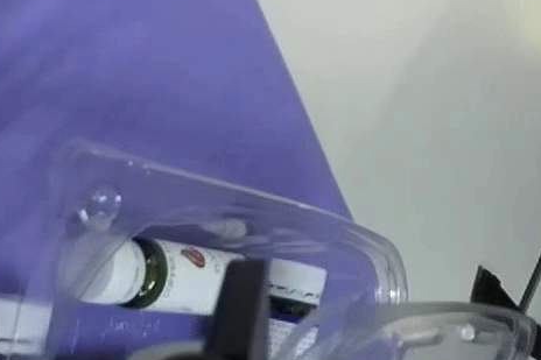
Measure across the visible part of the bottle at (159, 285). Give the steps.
True size ≈ 2.3 cm
Edge pixels: (156, 310), (165, 241)
Apparent size = √((165 - 156)² + (310 - 241)²) = 70 px
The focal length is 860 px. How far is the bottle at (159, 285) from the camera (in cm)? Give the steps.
Distance from the camera = focal length × true size / apparent size = 860 × 2.3 / 70 = 28.3 cm
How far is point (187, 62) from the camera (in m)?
0.31
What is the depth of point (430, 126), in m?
0.49
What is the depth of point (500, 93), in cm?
57.9
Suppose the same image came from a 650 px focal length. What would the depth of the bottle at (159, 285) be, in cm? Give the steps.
Distance from the camera = focal length × true size / apparent size = 650 × 2.3 / 70 = 21.4 cm
